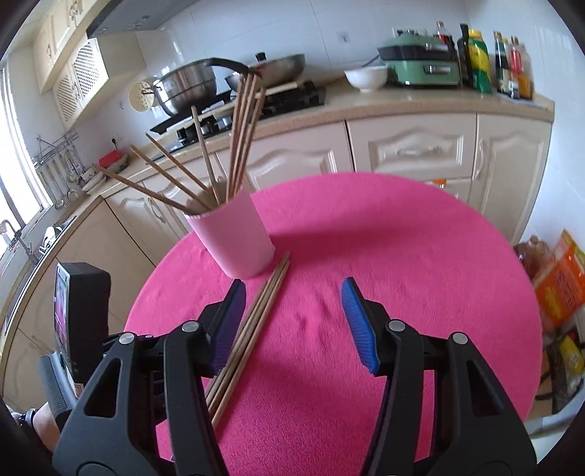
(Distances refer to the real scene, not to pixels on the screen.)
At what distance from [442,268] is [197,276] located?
0.324 m

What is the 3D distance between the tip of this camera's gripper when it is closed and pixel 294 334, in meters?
0.103

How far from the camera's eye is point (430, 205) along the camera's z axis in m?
0.284

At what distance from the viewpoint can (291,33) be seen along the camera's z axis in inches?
30.01

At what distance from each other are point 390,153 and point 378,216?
0.357 meters

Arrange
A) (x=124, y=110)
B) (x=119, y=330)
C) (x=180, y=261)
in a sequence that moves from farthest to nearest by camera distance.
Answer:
(x=124, y=110)
(x=119, y=330)
(x=180, y=261)

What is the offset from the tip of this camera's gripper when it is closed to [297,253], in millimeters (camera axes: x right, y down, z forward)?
(3, -1, 159)

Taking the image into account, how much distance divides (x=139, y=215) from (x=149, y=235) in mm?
140

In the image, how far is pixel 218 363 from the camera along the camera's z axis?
67mm

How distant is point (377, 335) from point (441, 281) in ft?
0.572

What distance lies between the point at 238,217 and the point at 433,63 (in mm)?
696

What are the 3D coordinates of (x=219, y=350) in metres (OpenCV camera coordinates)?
(-0.028, 0.046, 0.071)

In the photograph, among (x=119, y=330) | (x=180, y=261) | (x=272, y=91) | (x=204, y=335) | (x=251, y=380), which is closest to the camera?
(x=204, y=335)

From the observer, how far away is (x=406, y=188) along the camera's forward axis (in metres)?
0.327

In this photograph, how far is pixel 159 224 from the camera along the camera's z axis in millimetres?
918

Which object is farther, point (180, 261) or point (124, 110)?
point (124, 110)

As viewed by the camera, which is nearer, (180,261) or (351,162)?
(180,261)

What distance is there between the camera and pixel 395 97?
497mm

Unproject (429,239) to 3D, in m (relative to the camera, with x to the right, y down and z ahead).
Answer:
(0.166, 0.017, 0.240)

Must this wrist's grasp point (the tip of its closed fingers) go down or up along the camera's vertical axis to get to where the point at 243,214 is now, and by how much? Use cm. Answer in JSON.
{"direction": "up", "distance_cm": 4.9}

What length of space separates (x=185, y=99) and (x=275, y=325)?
88.0 centimetres

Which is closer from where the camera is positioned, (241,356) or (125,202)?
(241,356)

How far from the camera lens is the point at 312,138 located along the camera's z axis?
573 millimetres

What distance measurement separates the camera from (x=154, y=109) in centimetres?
108.6

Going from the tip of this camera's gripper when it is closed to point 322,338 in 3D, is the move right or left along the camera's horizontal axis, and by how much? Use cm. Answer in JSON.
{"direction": "right", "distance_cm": 2.6}

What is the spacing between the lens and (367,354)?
2.86 inches

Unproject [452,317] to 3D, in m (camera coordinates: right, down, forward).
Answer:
(0.151, 0.087, 0.162)
